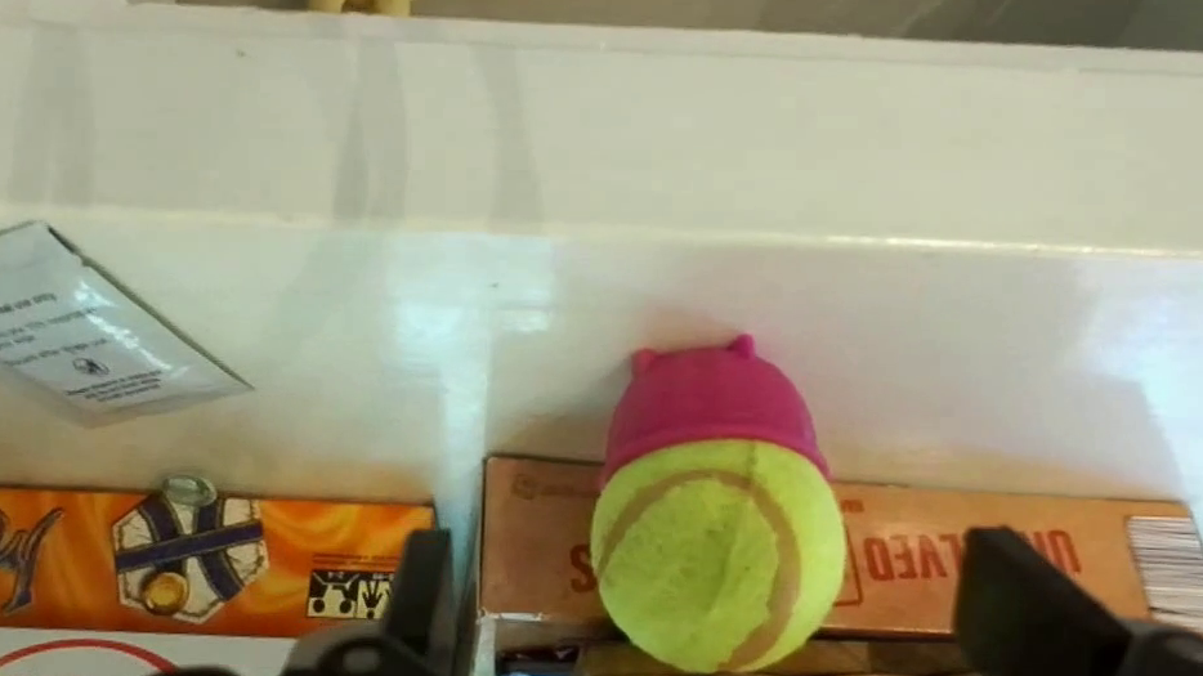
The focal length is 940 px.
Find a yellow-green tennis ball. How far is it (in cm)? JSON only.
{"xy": [719, 554], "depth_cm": 22.1}
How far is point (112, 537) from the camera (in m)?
0.327
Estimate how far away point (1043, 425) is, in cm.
28.8
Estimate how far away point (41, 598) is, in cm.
31.7
